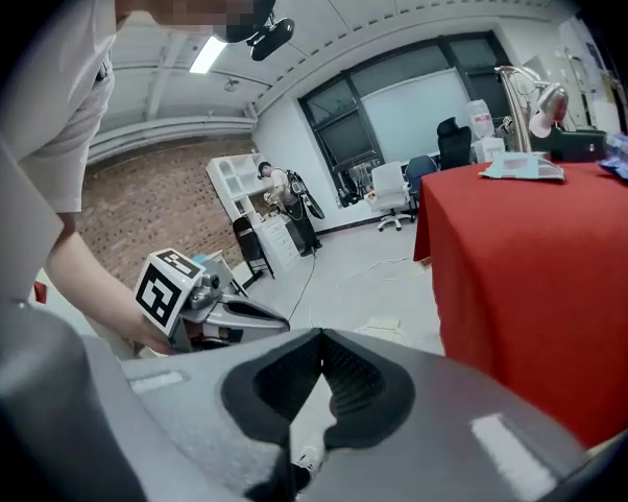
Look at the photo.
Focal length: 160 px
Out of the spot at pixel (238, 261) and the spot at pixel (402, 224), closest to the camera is the spot at pixel (402, 224).
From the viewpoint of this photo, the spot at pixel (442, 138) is 1.2 meters away.
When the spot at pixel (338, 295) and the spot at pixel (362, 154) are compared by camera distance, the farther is the spot at pixel (362, 154).
